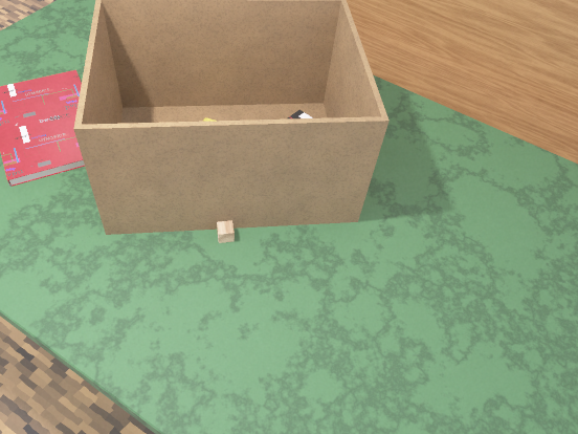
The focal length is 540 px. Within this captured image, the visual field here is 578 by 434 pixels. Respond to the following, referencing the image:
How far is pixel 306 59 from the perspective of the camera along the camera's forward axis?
0.967 meters

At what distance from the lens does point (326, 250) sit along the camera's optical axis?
0.843 m

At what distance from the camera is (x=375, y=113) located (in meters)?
0.739

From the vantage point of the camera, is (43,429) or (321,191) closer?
(321,191)

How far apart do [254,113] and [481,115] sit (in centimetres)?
55.4

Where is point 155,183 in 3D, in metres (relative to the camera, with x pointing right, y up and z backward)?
(-0.187, 0.046, -0.748)

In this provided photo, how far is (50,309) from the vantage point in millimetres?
740

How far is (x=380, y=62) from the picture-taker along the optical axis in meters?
1.294

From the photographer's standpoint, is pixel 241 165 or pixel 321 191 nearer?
pixel 241 165

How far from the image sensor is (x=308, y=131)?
2.317 feet

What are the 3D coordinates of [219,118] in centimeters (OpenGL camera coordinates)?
(-13.0, 18.3, -100.2)

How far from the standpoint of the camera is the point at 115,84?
92.9cm

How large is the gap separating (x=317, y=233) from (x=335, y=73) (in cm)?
29.3

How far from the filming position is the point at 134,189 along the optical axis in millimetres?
751

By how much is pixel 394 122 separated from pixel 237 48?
33.2cm

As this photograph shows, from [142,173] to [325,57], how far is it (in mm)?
425

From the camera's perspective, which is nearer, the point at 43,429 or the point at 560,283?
the point at 560,283
